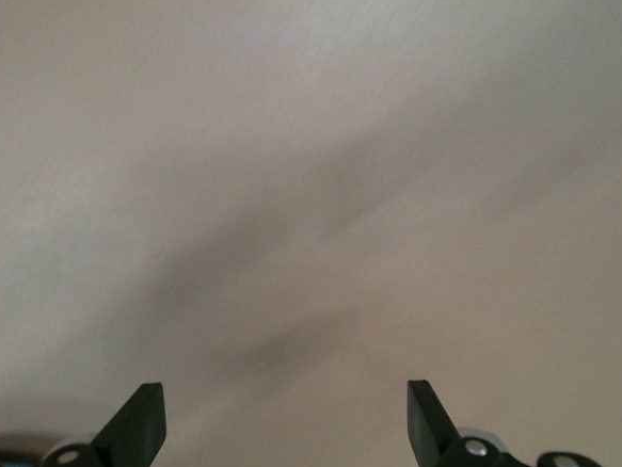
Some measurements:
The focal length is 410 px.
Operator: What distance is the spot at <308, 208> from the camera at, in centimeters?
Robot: 25.5cm
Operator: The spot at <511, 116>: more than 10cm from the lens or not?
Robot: yep
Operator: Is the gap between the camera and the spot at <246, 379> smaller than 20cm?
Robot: nope
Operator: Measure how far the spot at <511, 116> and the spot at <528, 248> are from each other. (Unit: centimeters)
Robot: 8.8cm
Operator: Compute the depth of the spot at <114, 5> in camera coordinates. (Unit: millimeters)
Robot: 216mm
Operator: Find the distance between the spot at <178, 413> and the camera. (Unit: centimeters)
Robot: 29.9cm
